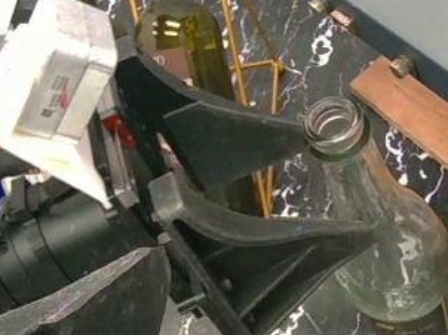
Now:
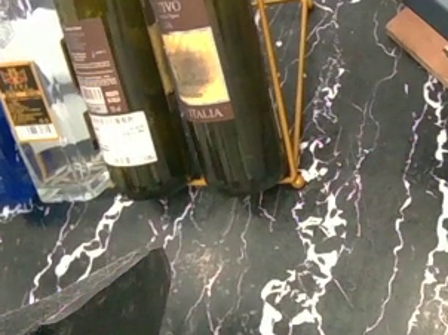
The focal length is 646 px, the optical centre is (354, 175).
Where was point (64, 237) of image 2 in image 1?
hidden
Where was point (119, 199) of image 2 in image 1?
hidden
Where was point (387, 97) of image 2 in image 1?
hidden
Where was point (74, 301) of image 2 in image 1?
on the gripper
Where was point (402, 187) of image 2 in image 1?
hidden
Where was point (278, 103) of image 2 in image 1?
hidden
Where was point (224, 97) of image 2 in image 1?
hidden
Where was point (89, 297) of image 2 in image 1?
on the gripper
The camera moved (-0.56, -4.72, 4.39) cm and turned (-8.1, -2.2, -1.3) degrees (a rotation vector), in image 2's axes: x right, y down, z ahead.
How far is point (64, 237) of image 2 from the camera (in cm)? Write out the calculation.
Same point in image 1: hidden, so can't triangulate
Depth ≈ 62.3 cm
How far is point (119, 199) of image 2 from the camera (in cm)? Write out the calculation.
Same point in image 1: hidden, so can't triangulate
Depth ≈ 62.3 cm
